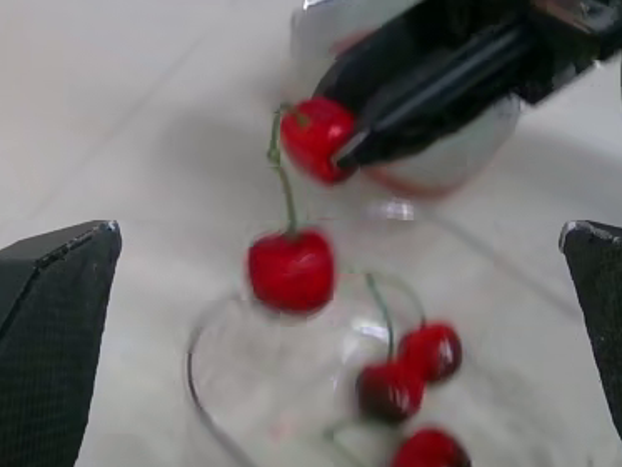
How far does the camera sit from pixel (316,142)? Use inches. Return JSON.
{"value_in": 9.4}
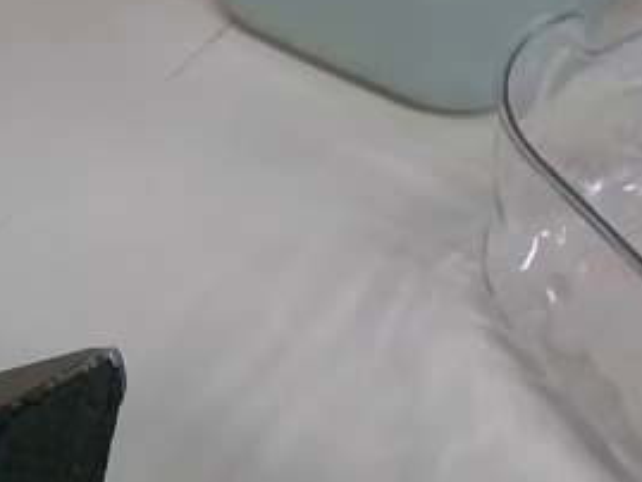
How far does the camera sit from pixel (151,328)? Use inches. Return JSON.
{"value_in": 10.6}
